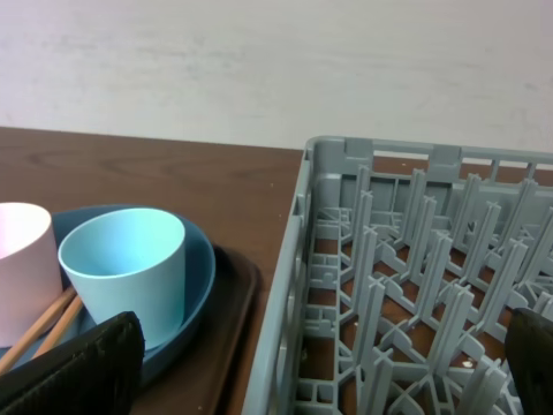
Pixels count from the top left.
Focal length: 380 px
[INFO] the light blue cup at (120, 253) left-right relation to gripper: left
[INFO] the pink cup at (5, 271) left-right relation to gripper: left
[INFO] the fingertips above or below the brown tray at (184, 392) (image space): above
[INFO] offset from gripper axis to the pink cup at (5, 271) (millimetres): 191 to the left and 60 down
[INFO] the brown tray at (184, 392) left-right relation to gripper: left
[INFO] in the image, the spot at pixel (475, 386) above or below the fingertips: below
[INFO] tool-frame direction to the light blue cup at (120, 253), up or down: down
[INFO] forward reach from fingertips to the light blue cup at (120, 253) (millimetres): 166
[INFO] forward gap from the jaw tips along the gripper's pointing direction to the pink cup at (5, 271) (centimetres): 11.7
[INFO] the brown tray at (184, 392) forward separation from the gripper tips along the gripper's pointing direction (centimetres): 10.0
